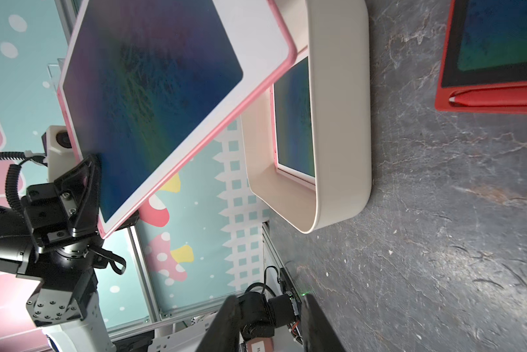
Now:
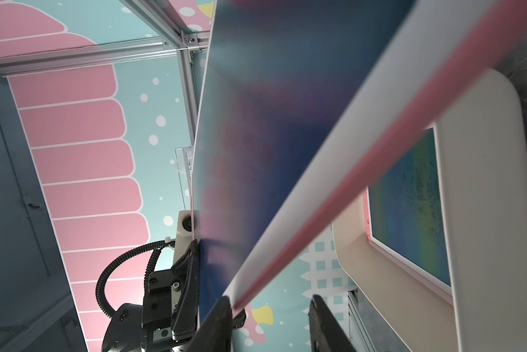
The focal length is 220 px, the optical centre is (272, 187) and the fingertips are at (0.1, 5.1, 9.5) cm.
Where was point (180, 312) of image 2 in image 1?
[81, 213]
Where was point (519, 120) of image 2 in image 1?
[366, 34]
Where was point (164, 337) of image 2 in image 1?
[61, 237]
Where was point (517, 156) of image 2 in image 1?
[362, 61]
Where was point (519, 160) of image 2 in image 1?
[363, 65]
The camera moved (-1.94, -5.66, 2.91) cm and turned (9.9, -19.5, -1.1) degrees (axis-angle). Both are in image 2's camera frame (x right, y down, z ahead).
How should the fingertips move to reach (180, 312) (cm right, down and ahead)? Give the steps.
In image 1: (81, 213)
Lens distortion: small, but non-square pixels can throw off triangulation
Depth ≈ 20.5 cm
Right of the camera ≈ -8.5 cm
Down from the camera ≈ 10.9 cm
From the fingertips = (right, down, depth) - fingertips = (-8.5, 10.9, 20.5) - (0.1, 5.1, 9.5) = (-8.6, 5.8, 11.0) cm
Would the fingertips close on that exact spot? no
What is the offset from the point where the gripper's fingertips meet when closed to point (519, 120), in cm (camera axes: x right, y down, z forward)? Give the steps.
In image 1: (366, 34)
Lens distortion: small
Without the rotation = (366, 34) rotated by (-9.9, 19.5, 1.1) degrees = (459, 61)
Shift in x = 459 - 519 = -60 px
Pixels from centre = 459 - 272 = 187 px
Depth = (focal length · move right - pixels from centre · move ahead) / shift = (220 · (-1.94) - 187 · 2.91) / (-60) = (-426.8 - 544.17) / (-60) = -970.97 / (-60) = 16.2 cm
Right of the camera ≈ 18.3 cm
Down from the camera ≈ -4.6 cm
From the fingertips = (right, down, depth) - fingertips = (18.3, -4.6, 16.2) - (0.1, 5.1, 9.5) = (18.2, -9.7, 6.7) cm
Would the fingertips close on that exact spot? no
